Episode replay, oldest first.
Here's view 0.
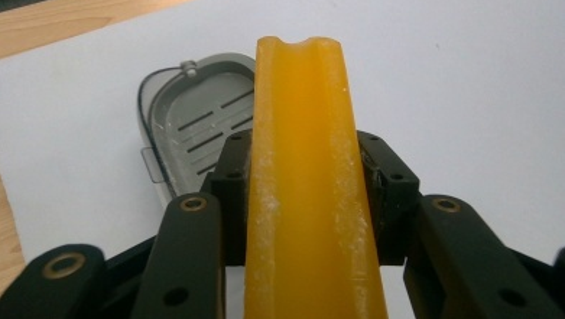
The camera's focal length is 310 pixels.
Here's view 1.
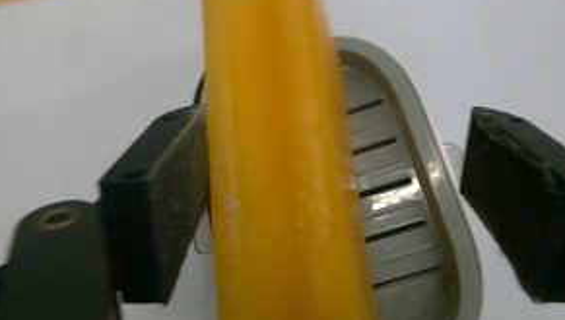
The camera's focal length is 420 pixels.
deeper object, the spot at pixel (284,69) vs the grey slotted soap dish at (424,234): grey slotted soap dish at (424,234)
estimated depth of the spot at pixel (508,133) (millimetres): 89
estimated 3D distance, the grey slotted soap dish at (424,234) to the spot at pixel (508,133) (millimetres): 67
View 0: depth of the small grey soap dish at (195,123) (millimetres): 200
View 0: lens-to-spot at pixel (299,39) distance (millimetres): 268
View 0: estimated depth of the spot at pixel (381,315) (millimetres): 65
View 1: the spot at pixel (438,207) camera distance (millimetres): 144
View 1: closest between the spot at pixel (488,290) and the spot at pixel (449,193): spot at pixel (449,193)
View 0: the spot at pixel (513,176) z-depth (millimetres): 251
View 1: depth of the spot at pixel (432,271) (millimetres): 145
